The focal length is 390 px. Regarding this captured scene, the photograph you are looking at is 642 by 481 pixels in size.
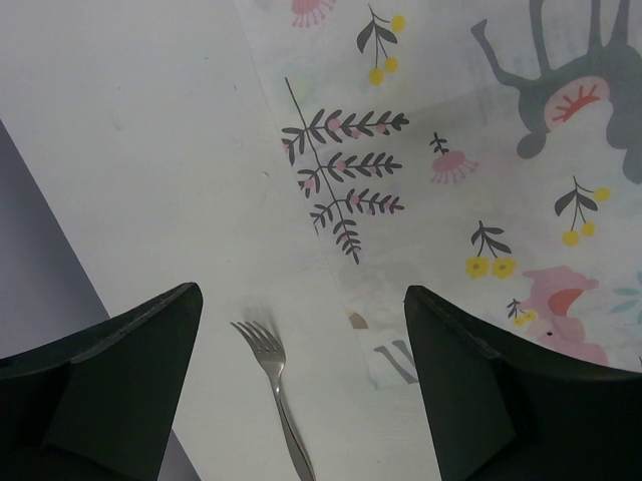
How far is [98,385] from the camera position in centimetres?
8.2

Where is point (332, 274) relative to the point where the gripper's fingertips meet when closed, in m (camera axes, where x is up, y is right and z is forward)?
(-0.001, 0.016, 0.113)

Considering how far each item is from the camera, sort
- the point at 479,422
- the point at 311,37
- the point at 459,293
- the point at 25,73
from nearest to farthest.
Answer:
1. the point at 479,422
2. the point at 311,37
3. the point at 459,293
4. the point at 25,73

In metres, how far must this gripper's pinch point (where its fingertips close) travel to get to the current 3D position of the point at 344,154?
0.107

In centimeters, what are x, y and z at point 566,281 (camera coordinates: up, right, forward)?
(-1.9, 14.1, 21.9)

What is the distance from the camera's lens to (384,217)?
0.235 meters

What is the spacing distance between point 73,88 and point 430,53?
231 millimetres

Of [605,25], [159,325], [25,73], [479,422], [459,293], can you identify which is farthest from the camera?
[25,73]

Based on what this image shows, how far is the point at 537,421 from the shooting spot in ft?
0.202

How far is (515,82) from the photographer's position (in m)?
0.189

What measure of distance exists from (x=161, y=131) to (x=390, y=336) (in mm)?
205

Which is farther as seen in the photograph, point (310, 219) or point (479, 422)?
point (310, 219)

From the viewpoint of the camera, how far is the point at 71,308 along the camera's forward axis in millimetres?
348

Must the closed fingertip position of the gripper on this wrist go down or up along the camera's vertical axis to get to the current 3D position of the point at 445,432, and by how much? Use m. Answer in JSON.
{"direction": "down", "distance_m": 0.033}

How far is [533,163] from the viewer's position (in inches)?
7.91

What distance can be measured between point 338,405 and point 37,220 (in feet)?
0.954

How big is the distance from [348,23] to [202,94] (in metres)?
0.097

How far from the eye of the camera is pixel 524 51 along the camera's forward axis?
18.3 centimetres

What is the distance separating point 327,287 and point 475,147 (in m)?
0.126

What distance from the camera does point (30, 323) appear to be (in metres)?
0.318

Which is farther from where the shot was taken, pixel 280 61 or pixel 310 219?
pixel 310 219

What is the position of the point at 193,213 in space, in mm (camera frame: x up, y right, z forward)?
(23, -87, 275)

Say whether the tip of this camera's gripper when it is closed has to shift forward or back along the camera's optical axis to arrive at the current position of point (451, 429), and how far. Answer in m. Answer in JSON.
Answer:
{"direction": "back", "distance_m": 0.049}

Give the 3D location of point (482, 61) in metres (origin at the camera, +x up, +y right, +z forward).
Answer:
(0.090, 0.080, 0.189)

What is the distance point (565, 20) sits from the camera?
0.570 feet

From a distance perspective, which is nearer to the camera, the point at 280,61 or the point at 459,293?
the point at 280,61

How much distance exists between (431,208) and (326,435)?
0.215 meters
